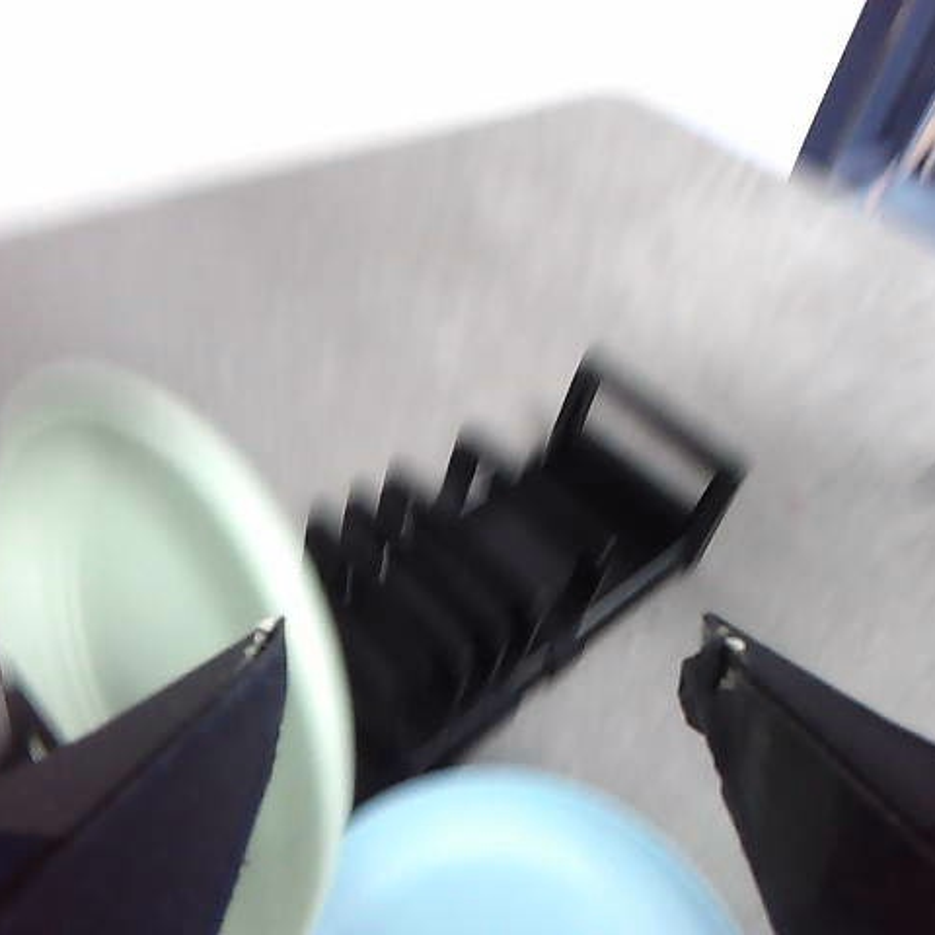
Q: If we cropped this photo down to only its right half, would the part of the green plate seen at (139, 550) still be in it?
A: no
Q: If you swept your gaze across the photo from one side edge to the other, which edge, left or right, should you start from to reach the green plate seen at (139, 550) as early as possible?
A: left
